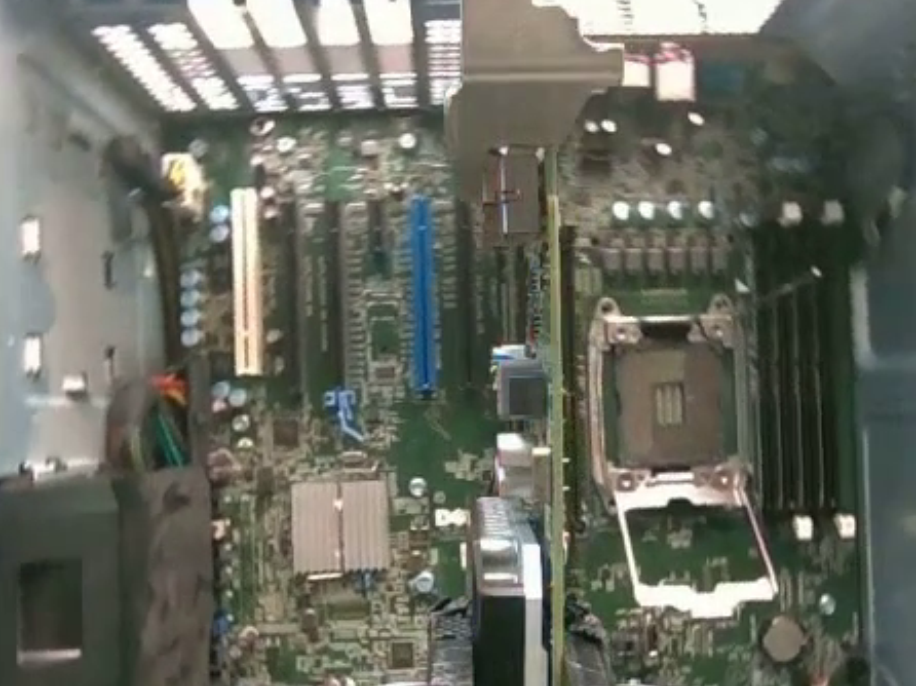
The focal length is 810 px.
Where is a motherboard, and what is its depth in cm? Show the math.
Pixel: (364, 321)
Opposite edges: (214, 421), (851, 376)
Span in the image = √((851 − 214)² + (421 − 376)²) = 639 px
Real span ≈ 30.6 cm
Depth = focal length × real span / span in the image = 810 × 30.6 / 639 = 38.8 cm
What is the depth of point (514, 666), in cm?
12.7
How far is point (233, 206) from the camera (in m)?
0.371
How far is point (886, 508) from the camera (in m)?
0.367
